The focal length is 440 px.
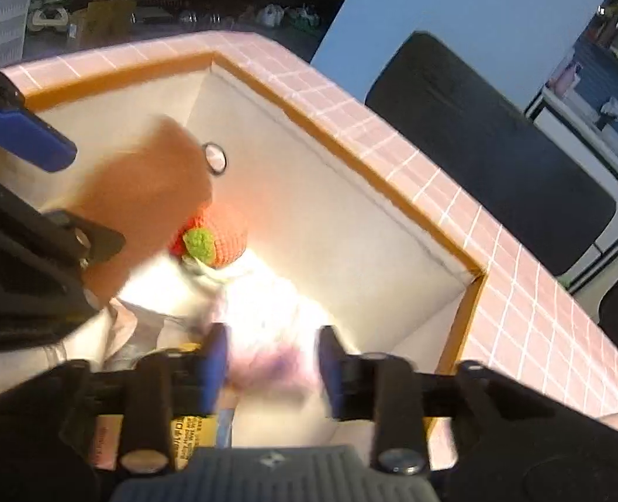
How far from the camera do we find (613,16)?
4.728ft

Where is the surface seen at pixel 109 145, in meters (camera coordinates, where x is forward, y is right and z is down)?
(0.222, -0.111, -0.058)

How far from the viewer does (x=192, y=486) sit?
0.051 metres

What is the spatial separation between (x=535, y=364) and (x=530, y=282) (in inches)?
5.16

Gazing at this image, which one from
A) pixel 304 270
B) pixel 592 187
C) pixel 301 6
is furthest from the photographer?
pixel 301 6

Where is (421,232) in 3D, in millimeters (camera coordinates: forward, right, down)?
(242, 64, -10)

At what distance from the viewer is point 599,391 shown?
17.13 inches

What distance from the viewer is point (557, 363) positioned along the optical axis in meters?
0.426

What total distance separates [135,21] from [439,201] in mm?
1981

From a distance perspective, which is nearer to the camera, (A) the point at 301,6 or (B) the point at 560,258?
(B) the point at 560,258

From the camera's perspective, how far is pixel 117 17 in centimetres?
153.1

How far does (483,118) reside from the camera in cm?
56.4

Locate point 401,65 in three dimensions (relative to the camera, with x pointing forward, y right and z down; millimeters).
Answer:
(578, 136, -263)

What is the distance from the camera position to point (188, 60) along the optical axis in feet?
0.770

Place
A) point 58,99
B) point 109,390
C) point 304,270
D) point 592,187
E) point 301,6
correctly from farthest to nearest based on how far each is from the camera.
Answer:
1. point 301,6
2. point 592,187
3. point 304,270
4. point 58,99
5. point 109,390

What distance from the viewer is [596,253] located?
5.394 ft

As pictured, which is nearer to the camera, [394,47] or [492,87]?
[492,87]

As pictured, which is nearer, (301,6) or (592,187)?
(592,187)

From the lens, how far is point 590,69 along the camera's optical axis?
1692mm

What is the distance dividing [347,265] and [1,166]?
204mm

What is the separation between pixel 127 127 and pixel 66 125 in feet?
0.143

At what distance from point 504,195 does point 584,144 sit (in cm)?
130.1

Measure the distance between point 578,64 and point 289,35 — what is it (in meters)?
1.825
